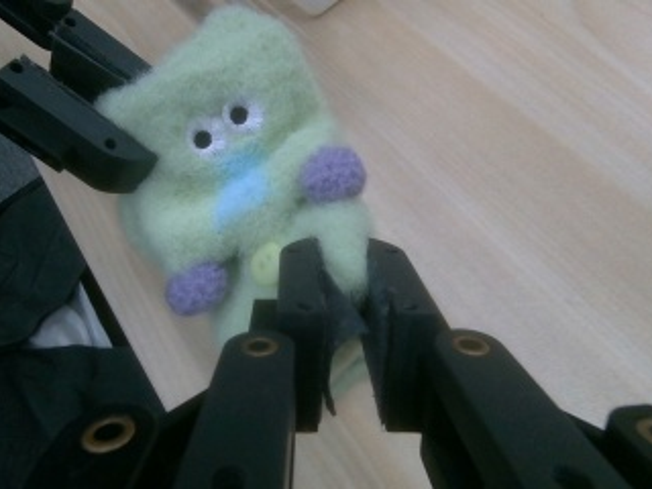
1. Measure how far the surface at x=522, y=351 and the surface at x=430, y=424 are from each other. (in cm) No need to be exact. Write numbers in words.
ten centimetres
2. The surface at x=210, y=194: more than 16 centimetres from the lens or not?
no
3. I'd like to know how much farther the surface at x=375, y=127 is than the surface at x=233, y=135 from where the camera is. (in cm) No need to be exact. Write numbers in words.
eleven centimetres
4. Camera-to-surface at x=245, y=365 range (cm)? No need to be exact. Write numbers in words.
six centimetres
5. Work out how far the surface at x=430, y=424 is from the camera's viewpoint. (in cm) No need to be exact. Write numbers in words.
seven centimetres
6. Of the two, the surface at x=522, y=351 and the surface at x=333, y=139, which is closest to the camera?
the surface at x=333, y=139
